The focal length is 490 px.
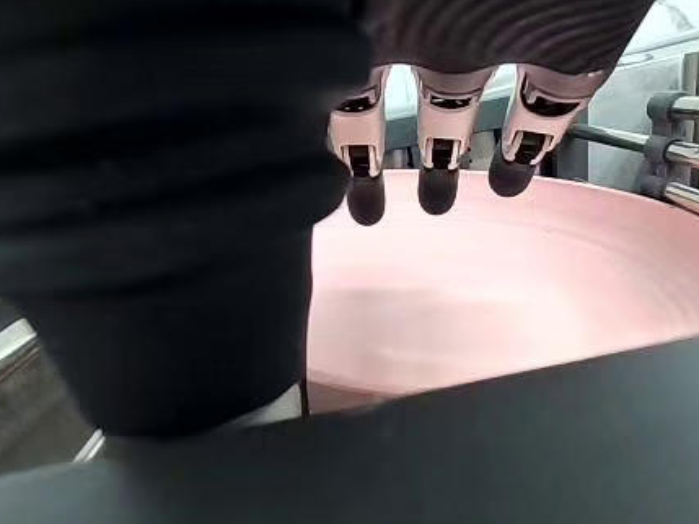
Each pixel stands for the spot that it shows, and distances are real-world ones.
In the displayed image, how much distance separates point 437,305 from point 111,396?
16.7cm

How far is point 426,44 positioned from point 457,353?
0.130 m

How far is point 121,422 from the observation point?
6.4 centimetres

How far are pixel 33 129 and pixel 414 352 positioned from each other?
0.155m

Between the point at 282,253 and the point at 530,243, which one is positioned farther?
the point at 530,243

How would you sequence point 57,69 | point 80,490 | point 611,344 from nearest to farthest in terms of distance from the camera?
point 57,69 < point 80,490 < point 611,344

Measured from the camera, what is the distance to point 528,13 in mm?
69

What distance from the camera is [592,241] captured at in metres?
0.217

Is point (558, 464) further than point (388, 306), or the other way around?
point (388, 306)

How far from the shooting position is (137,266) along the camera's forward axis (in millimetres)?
51

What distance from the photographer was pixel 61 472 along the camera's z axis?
0.225 feet

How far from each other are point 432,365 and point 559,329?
0.056 meters

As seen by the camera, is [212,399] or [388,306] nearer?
[212,399]

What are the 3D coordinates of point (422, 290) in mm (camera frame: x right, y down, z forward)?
(34, 13, 222)

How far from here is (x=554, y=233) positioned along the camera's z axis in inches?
8.99

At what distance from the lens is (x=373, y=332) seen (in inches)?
7.72

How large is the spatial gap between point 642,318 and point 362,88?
0.168m

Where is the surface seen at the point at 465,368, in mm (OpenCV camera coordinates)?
(42, 39, 174)

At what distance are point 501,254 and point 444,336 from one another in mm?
61

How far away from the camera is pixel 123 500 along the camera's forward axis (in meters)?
0.062

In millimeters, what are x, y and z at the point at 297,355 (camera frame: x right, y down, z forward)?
(-7, 13, 68)

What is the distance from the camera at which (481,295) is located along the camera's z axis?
216 millimetres

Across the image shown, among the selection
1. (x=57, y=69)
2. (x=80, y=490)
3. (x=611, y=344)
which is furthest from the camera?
(x=611, y=344)
